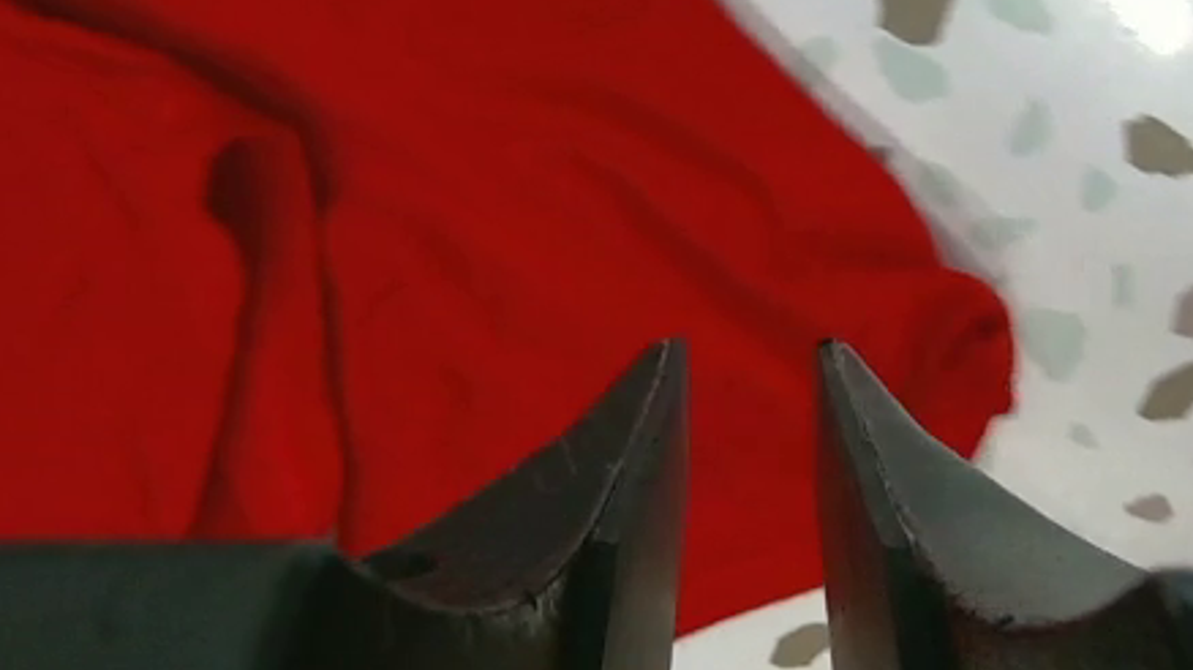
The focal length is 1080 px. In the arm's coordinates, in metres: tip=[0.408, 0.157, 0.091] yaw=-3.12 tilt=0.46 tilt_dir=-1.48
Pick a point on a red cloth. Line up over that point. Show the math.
Red cloth: at (309, 134)
Spot straight below the gripper: (763, 163)
Offset right in the picture ~ -0.096 m
Offset up in the picture ~ 0.005 m
Picture right, in the arm's axes = (cos(yaw), sin(yaw)) = (cos(-3.12), sin(-3.12)) = (-1.000, -0.022)
Picture up, in the arm's axes = (-sin(yaw), cos(yaw)) = (0.022, -1.000)
Move = offset right * picture right + offset up * picture up = -0.096 * (-1.000, -0.022) + 0.005 * (0.022, -1.000) = (0.096, -0.003) m
Goal = tip + move = (0.408, 0.157) + (0.096, -0.003) = (0.504, 0.154) m
Length of the move = sqrt(0.096**2 + (-0.003)**2) = 0.096 m
Lined up to begin with (within 0.02 m)? 0.096 >= 0.02, so no
